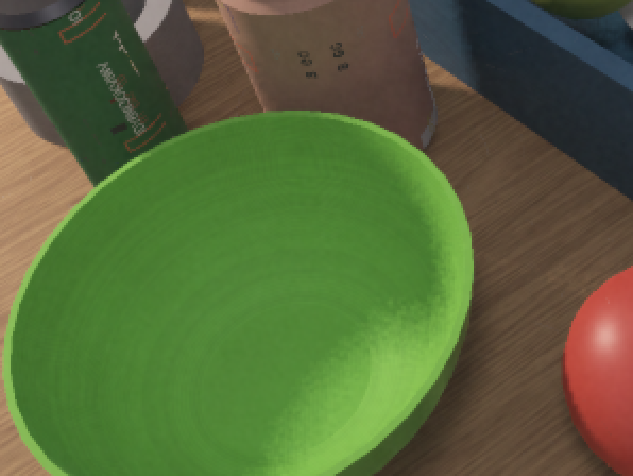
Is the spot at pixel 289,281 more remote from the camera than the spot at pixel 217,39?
no
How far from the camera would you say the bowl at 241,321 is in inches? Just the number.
19.8
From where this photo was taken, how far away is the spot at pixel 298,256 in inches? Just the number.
19.9
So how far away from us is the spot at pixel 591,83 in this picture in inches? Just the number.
17.9
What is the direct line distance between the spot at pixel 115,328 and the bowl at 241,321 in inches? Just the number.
2.1
